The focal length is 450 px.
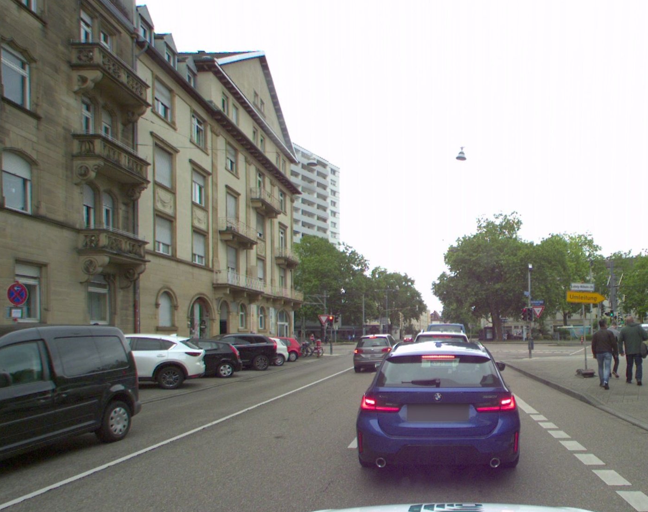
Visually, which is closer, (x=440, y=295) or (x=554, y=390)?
(x=554, y=390)

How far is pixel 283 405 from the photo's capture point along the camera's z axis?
10.4 m

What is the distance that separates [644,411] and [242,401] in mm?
9048

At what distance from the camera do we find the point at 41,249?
771 inches

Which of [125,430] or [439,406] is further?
[125,430]

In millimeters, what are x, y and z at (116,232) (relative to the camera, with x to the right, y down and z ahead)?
(-8109, -723, 21861)

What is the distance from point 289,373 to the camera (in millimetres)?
20163

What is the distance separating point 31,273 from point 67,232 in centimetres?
211

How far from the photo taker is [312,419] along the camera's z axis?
8336 millimetres

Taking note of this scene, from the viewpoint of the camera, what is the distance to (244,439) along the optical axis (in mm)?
7050

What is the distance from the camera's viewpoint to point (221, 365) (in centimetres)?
1854

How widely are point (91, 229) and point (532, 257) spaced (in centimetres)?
5590

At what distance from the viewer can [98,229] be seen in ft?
68.8

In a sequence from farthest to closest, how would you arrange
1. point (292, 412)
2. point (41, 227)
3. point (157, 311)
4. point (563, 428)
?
point (157, 311) > point (41, 227) > point (292, 412) > point (563, 428)

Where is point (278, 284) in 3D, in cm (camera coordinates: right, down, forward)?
(-360, 274, 4274)

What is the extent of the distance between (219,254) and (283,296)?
939 cm

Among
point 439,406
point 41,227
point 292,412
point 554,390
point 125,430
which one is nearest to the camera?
point 439,406

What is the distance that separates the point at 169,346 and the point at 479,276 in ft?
217

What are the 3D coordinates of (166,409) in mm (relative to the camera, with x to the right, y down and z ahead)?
(-3443, 3499, 11065)

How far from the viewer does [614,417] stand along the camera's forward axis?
691cm

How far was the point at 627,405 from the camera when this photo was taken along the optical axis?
760 cm

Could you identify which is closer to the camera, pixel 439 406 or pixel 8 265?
pixel 439 406

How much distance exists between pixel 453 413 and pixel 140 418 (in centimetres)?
602
